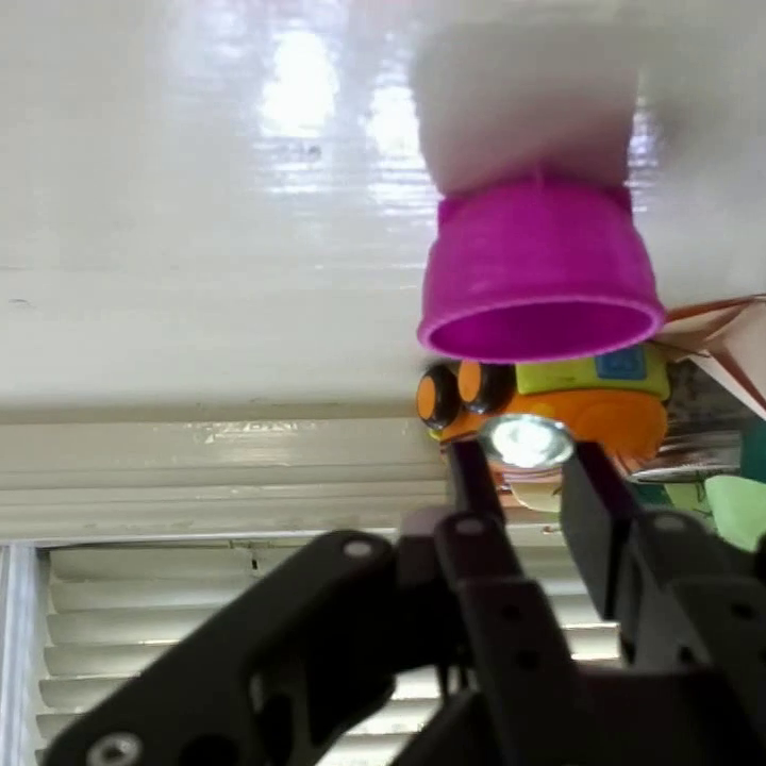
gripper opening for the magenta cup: 5.0 cm
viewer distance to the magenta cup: 16.3 cm
